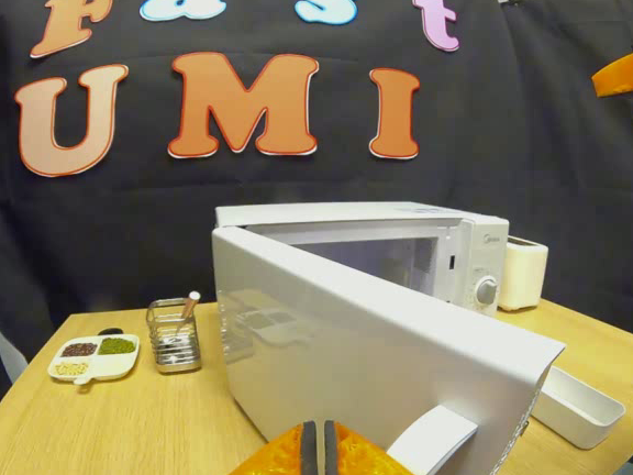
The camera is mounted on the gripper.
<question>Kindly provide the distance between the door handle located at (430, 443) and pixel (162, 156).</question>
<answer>~83.7 centimeters</answer>
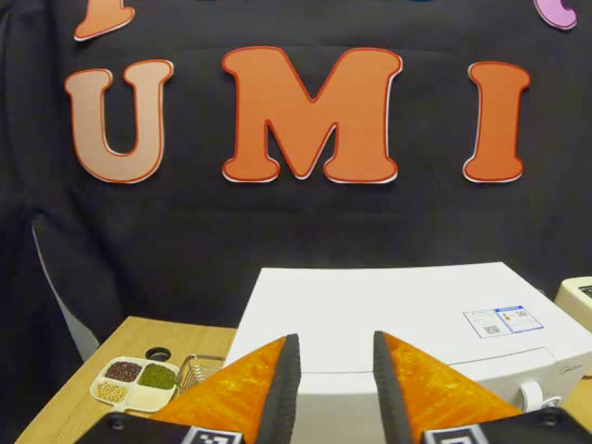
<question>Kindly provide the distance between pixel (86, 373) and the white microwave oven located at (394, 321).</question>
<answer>~62.9 centimeters</answer>
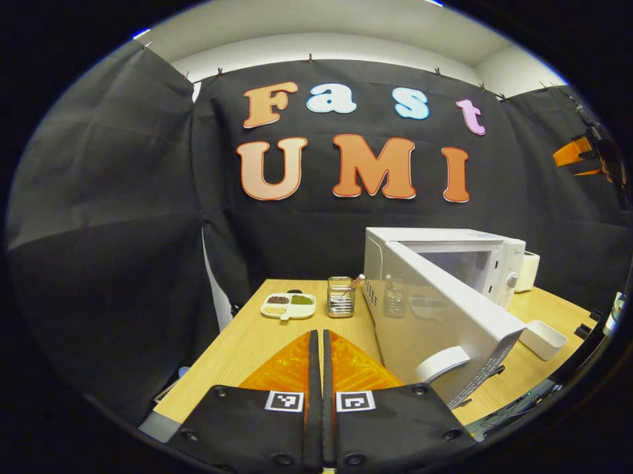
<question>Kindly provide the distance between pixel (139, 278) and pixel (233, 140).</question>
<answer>~80.2 centimeters</answer>
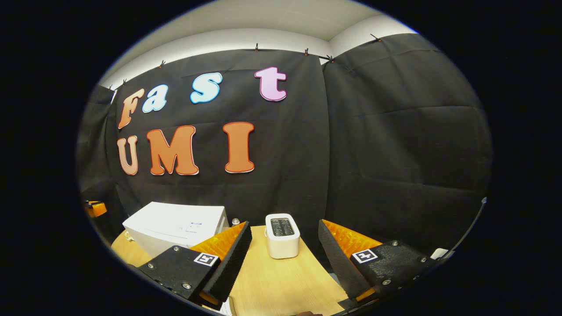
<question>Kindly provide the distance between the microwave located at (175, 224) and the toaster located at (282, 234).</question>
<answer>~41.9 centimeters</answer>
